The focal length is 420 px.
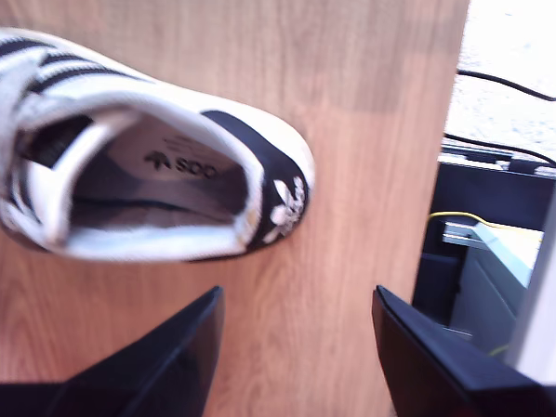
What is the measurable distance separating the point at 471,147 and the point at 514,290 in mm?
459

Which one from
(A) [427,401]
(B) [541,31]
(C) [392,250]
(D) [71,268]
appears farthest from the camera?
(B) [541,31]

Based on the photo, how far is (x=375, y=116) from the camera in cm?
25.5

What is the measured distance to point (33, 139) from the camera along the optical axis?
19.9 centimetres

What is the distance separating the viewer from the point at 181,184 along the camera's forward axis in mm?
261

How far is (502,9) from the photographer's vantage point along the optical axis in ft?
2.882

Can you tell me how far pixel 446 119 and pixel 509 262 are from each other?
19.34 inches

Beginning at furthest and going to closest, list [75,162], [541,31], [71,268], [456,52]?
[541,31] > [71,268] > [456,52] > [75,162]

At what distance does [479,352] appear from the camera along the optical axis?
3.50 inches

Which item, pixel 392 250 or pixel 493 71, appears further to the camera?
pixel 493 71

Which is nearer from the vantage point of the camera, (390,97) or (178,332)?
(178,332)

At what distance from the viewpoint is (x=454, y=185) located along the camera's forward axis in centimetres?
89.1

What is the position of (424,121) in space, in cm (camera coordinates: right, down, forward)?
(8.7, -5.2, 25.0)

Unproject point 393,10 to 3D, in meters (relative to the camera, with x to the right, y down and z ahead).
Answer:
(0.065, -0.112, 0.239)

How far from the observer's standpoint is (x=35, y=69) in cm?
21.5

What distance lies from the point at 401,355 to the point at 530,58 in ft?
3.280

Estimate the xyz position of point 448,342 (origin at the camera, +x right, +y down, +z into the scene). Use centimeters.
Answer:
(3.8, 3.0, 9.3)

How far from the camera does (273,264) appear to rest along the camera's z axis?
292 mm

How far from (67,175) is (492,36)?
0.959 meters

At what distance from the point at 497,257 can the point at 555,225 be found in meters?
0.467

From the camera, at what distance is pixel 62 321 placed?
34.0cm

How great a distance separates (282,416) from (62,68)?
0.276 m

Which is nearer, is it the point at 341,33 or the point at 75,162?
the point at 75,162
